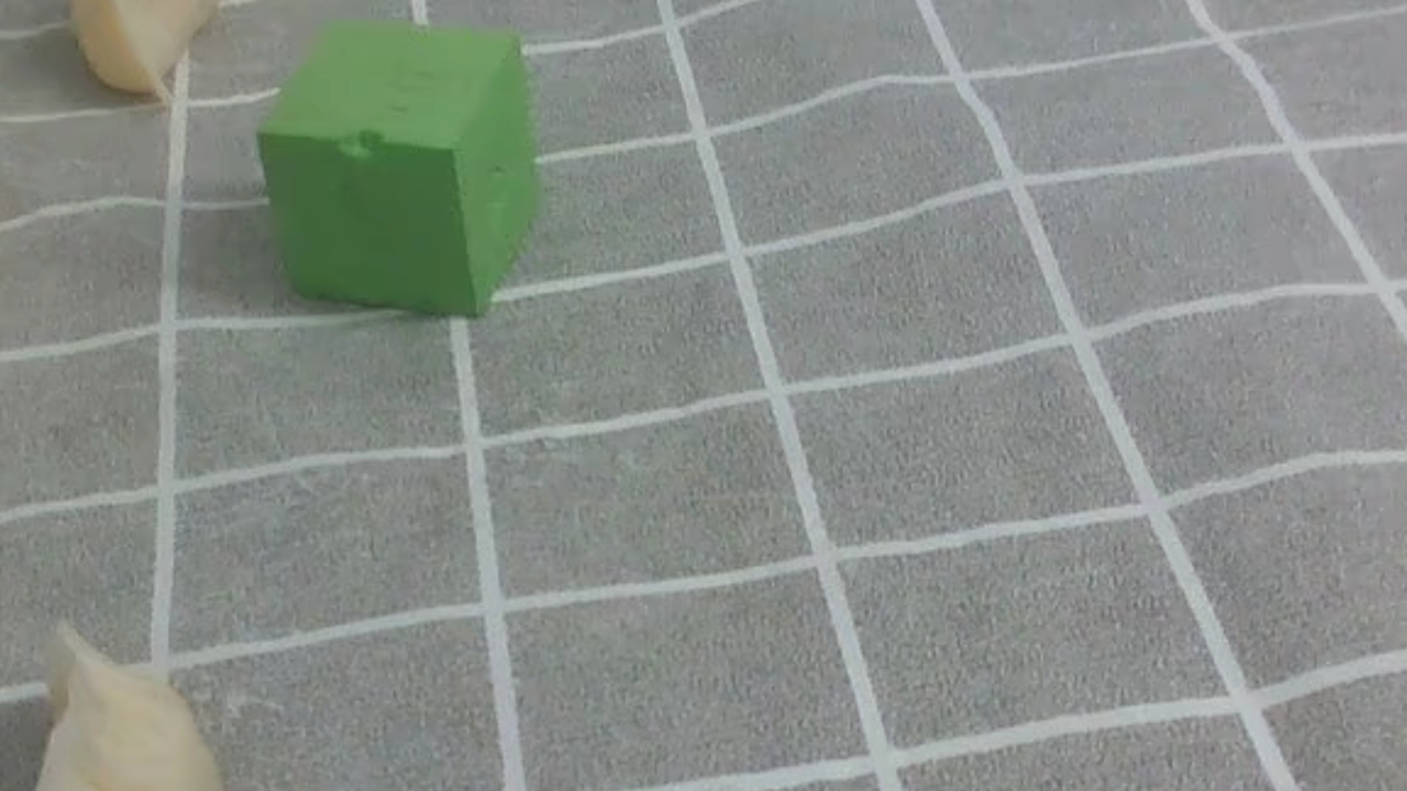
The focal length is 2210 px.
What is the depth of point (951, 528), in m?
0.32
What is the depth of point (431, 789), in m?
0.29
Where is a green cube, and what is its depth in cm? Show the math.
Pixel: (396, 135)
Opposite edges: (389, 306), (408, 26)
Apparent size = √((408 - 389)² + (306 - 26)²) = 281 px
True size ≈ 4.5 cm
Distance from the camera = focal length · true size / apparent size = 2210 · 4.5 / 281 = 35.4 cm
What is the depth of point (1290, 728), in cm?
28.4
